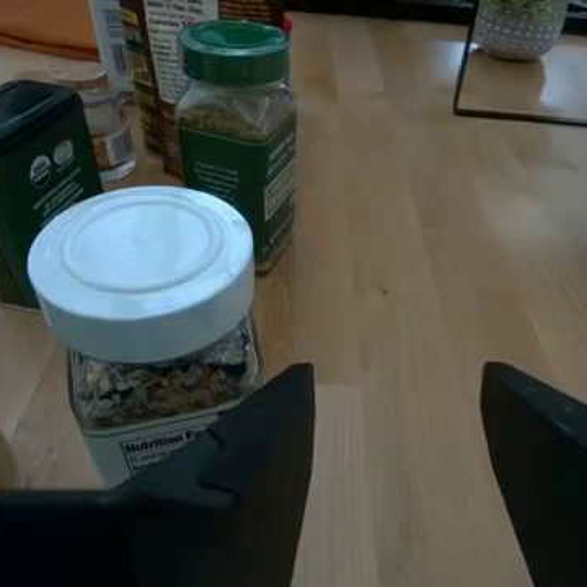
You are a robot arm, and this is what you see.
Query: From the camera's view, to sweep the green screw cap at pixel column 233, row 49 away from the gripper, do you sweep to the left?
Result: yes
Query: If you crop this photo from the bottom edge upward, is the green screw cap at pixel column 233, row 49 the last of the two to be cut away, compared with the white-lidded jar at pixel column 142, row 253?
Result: yes
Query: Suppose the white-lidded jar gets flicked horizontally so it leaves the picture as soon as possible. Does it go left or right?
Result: left
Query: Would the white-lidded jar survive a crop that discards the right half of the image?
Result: yes
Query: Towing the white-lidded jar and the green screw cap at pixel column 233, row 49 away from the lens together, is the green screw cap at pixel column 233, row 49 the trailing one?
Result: no
